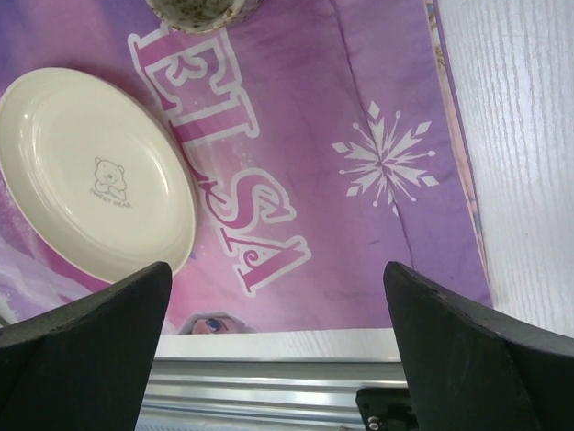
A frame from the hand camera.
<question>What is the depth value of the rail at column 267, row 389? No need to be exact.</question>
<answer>40cm</answer>
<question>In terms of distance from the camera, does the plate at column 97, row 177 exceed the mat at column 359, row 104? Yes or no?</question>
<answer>Yes</answer>
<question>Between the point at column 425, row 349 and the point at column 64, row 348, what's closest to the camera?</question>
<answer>The point at column 64, row 348</answer>
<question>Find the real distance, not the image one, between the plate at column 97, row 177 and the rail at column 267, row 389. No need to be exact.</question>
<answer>29cm</answer>
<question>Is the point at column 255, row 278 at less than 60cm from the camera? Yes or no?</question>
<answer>Yes</answer>
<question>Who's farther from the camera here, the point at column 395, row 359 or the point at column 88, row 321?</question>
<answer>The point at column 395, row 359</answer>
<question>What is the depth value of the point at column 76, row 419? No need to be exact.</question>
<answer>8cm</answer>
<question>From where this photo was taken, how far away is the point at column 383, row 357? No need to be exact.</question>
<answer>33cm</answer>
